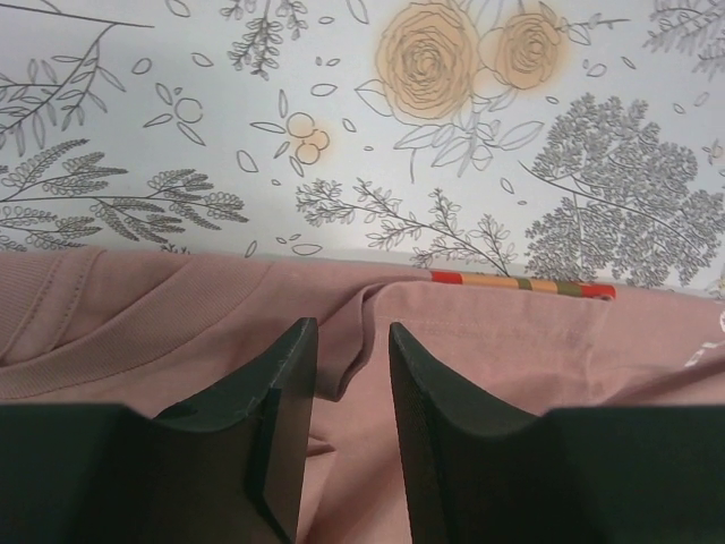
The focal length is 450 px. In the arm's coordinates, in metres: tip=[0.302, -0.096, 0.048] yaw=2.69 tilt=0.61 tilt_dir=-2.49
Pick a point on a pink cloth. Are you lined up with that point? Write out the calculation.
Pink cloth: pixel (137, 329)
Spot straight below the gripper: (335, 309)
Offset right in the picture ≈ -0.067 m
Offset up in the picture ≈ 0.003 m
Picture right, in the arm's axes = (cos(yaw), sin(yaw)) = (cos(2.69), sin(2.69)) = (-0.900, 0.436)
Picture up, in the arm's axes = (-sin(yaw), cos(yaw)) = (-0.436, -0.900)
Move = offset right × picture right + offset up × picture up = -0.067 × (-0.900, 0.436) + 0.003 × (-0.436, -0.900) = (0.059, -0.032) m
New position = tip + move = (0.302, -0.096) + (0.059, -0.032) = (0.361, -0.128) m
Length of the move = √(0.059² + (-0.032)²) = 0.067 m
Lined up (within 0.02 m)? 0.067 ≥ 0.02, so no
